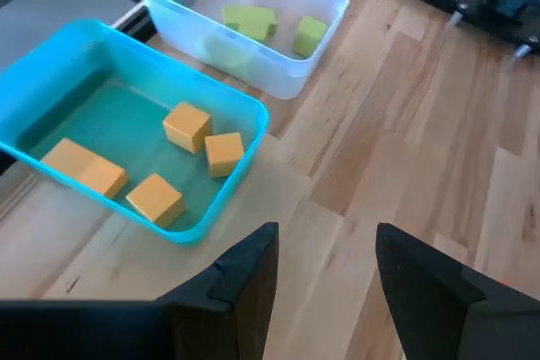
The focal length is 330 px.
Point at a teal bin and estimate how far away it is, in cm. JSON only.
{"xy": [91, 91], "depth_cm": 31.1}
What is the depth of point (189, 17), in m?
0.303
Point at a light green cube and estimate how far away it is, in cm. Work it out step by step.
Location: (311, 30)
Edges: (299, 54), (316, 19)
Apparent size = √((316 - 299)² + (54 - 19)²) = 39 px
Actual size ≈ 4.5 cm
Depth = focal length · actual size / apparent size = 330 · 4.5 / 39 = 38.1 cm
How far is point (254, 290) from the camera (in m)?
0.068
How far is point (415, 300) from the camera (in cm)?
7.9
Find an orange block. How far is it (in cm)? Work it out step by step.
Location: (186, 121)
Edges: (167, 116), (205, 135)
Apparent size = √((205 - 167)² + (135 - 116)²) = 42 px
Actual size ≈ 3.6 cm
Depth = focal length · actual size / apparent size = 330 · 3.6 / 42 = 28.3 cm
